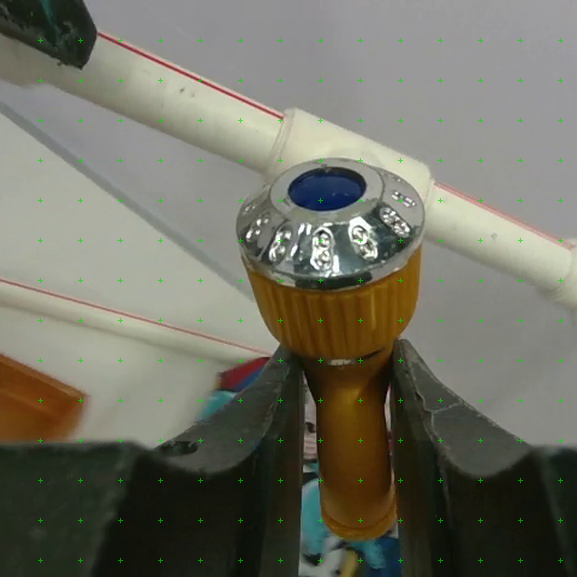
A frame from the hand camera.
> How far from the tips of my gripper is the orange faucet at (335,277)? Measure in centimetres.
5.6
